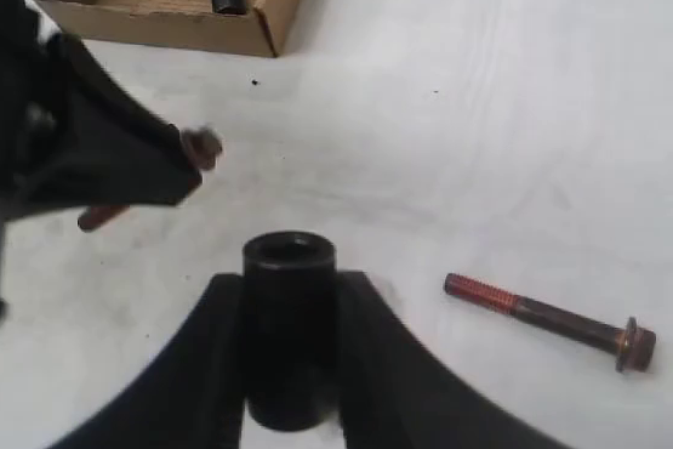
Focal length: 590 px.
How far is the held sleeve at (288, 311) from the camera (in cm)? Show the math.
Real size: about 3.7 cm
Edges: (288, 231), (288, 431)
Size in pixels = 431 - 231 = 200 px
Depth = focal length * real size / size in pixels = 590 * 3.7 / 200 = 10.9 cm
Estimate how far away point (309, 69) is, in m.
0.333
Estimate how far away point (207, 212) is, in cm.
30.7
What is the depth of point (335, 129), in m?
0.311
